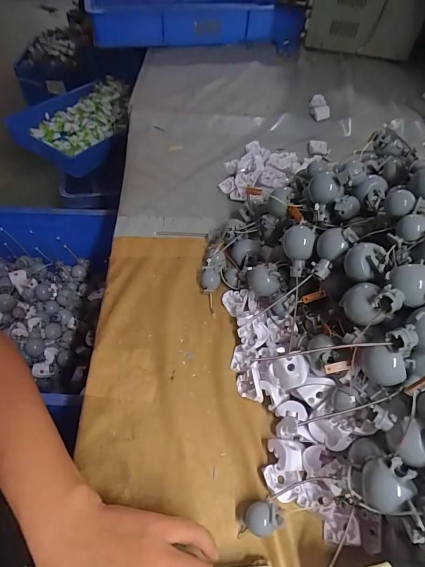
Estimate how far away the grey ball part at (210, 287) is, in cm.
44.7
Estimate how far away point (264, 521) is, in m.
0.289
